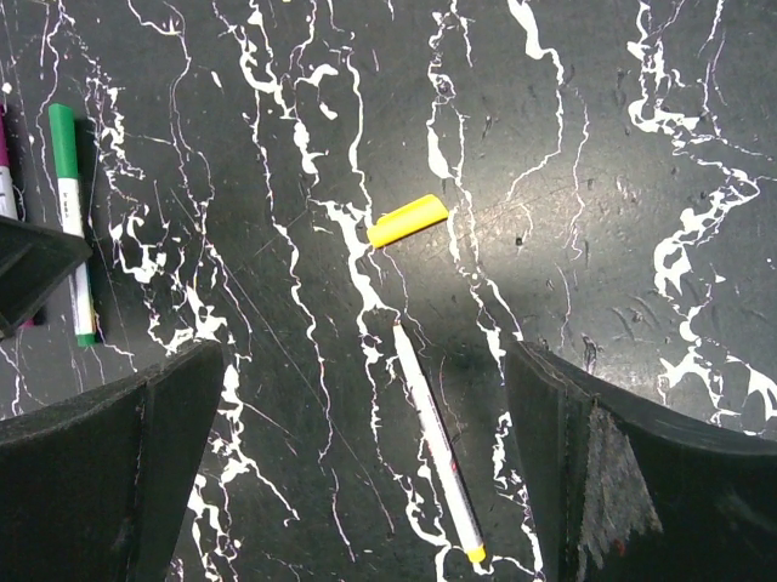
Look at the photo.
(1) To crop this photo so the green cap @ [61, 114] stays in but the yellow cap @ [427, 211] is cut off, which side should I trim from, right or left?
Solution: right
(2) For someone standing opposite the camera and facing it, is the green cap @ [61, 114] to their left or right of the yellow cap @ [427, 211]?
Solution: right
